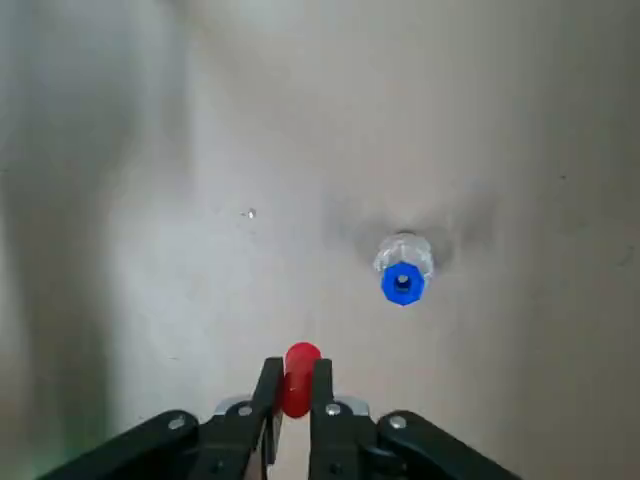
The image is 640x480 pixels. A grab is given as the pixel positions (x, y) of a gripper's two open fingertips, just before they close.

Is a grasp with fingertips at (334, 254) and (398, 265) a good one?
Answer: No

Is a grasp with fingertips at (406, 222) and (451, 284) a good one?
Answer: No

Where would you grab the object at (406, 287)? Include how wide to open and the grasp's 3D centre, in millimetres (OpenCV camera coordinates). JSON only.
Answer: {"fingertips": [[371, 264], [437, 274]], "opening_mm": 58, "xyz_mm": [73, 25, 344]}

